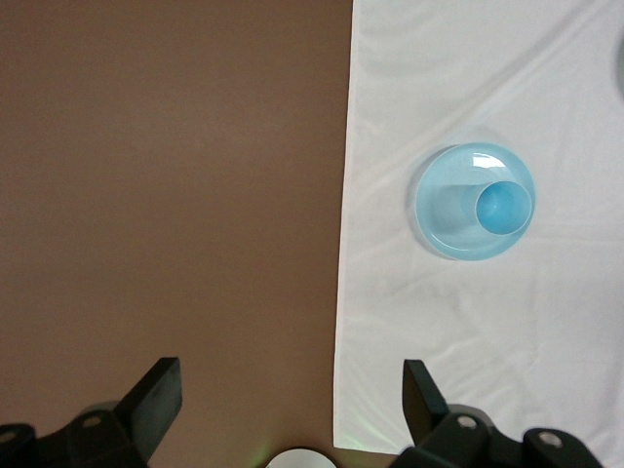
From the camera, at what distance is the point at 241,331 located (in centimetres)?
65.0

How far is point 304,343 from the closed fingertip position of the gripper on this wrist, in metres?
0.499

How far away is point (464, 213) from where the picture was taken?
0.590m

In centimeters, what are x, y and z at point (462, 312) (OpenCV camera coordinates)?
(24.5, 12.3, 62.5)

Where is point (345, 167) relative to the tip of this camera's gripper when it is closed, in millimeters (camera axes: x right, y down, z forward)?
(58, -173, 428)

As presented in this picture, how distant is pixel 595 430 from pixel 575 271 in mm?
290

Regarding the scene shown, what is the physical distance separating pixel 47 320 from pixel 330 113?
23.84 inches

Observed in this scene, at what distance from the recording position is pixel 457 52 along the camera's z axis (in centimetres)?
55.5

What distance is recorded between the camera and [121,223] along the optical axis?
2.052ft

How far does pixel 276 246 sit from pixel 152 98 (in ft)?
0.990

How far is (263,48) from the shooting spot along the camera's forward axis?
56.8 centimetres

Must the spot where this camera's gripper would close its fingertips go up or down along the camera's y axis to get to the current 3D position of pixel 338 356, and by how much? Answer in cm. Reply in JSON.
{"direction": "down", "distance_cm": 14.1}

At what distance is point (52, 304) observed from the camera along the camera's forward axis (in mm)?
657

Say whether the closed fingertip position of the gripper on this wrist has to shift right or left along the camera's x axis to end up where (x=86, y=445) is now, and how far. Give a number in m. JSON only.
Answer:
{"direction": "left", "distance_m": 0.047}

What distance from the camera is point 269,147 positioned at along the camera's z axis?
593 mm

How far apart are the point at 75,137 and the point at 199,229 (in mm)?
246

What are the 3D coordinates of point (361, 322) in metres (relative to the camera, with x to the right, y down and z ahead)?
(0.078, 0.142, 0.637)

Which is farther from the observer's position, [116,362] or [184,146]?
[116,362]

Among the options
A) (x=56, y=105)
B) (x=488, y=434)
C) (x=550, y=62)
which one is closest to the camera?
(x=488, y=434)

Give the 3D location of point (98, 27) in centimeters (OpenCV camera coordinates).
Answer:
(-33.1, -32.2, 57.3)

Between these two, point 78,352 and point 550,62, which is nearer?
point 550,62

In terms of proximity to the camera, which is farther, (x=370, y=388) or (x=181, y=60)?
(x=370, y=388)

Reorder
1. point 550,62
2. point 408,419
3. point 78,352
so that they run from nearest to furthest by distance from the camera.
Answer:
point 408,419 < point 550,62 < point 78,352

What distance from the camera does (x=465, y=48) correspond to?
0.553 m

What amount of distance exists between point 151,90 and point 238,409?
56.1cm

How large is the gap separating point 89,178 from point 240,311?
330 mm

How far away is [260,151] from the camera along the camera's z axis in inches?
23.40
